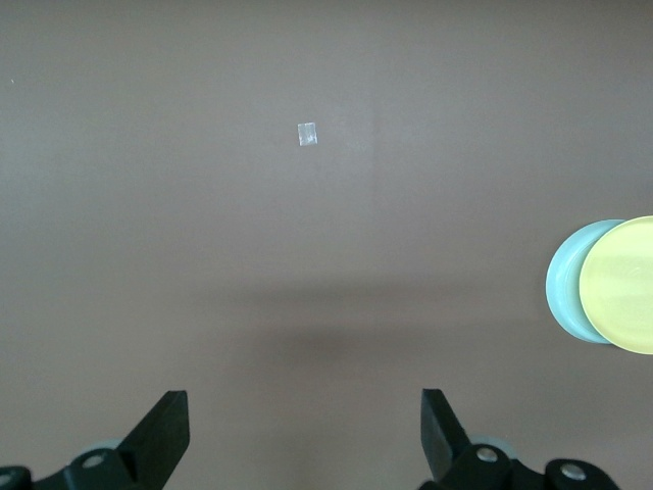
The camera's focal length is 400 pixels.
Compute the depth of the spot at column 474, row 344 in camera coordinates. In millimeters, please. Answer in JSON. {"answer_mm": 579}
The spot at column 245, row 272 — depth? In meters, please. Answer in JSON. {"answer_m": 0.578}
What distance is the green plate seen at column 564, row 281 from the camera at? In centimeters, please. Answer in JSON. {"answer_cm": 54.6}
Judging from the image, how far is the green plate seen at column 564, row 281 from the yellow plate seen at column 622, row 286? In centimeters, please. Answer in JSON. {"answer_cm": 7.7}
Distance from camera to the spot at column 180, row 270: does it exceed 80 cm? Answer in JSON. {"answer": false}
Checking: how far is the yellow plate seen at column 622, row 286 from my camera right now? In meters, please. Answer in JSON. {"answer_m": 0.539}
